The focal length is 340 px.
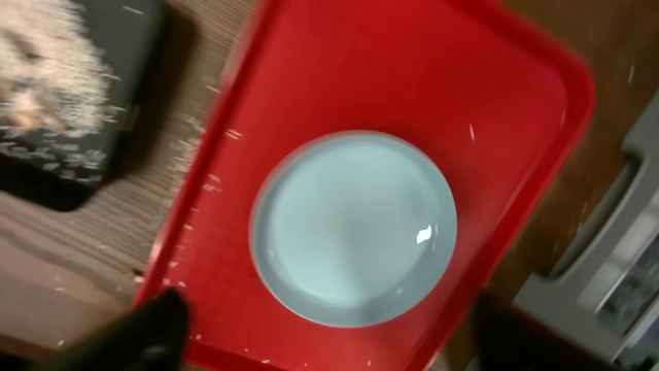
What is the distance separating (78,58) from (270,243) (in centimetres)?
21.4

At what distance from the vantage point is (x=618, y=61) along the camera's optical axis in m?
0.309

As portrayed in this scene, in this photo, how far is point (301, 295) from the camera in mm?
327

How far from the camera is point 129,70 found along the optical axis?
0.266m

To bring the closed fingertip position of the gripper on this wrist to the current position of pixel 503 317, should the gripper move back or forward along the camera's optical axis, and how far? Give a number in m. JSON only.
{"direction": "back", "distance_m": 0.021}

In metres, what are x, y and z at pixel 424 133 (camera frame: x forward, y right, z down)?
(0.304, 0.086, -0.048)

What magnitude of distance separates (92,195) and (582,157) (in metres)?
0.458

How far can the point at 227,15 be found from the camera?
265mm

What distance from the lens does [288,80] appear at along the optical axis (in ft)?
0.920

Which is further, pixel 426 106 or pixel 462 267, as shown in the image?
pixel 462 267

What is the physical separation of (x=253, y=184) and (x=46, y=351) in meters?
0.264

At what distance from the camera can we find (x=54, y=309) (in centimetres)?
31.1

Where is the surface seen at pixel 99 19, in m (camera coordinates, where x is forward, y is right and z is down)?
(0.254, -0.177, -0.128)

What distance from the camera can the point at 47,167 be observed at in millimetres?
276

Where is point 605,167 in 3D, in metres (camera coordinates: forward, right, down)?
(0.334, 0.279, -0.019)

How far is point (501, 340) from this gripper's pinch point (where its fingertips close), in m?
0.045

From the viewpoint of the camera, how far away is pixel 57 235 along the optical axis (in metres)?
0.294

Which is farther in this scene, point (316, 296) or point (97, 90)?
point (316, 296)

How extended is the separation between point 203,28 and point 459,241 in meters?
0.302

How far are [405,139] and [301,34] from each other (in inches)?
4.98

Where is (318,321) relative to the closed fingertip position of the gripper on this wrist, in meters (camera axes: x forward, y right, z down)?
(0.231, -0.010, 0.098)

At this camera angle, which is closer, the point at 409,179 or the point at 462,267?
the point at 409,179

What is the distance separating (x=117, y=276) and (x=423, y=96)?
0.326 metres

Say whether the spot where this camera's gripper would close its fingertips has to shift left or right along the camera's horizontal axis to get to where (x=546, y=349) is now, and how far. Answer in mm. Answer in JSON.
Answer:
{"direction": "right", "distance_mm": 41}

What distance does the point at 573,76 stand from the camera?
298 millimetres
